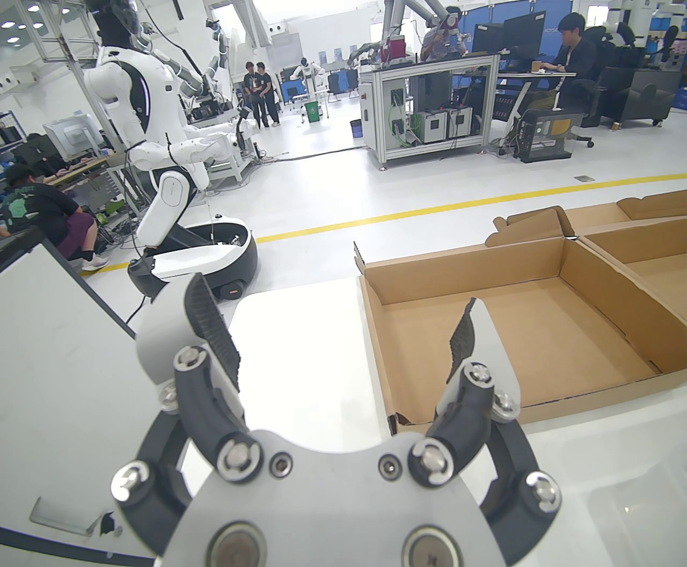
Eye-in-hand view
Is the spot at pixel (x=168, y=209) farther from the camera than the spot at pixel (x=574, y=66)? Format: JSON Answer: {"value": false}
Is the spot at pixel (x=243, y=151) farther from the camera than the spot at pixel (x=459, y=78)? Format: JSON Answer: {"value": true}
Is the spot at pixel (x=544, y=451) farther from the camera than the spot at pixel (x=403, y=55)? Format: JSON Answer: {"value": false}
What's the distance from my viewpoint to the spot at pixel (x=594, y=64), in m? Format: JSON Answer: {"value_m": 2.08}
What's the 3D distance the spot at pixel (x=243, y=151) to the spot at pixel (x=594, y=64), in m? Format: JSON Answer: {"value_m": 4.21}
dist the spot at pixel (x=168, y=209) to the spot at pixel (x=459, y=78), in m? Format: JSON Answer: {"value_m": 3.77}
What's the distance between the spot at pixel (x=544, y=451) and the spot at pixel (x=574, y=66), in m? Format: JSON Answer: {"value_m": 3.71}
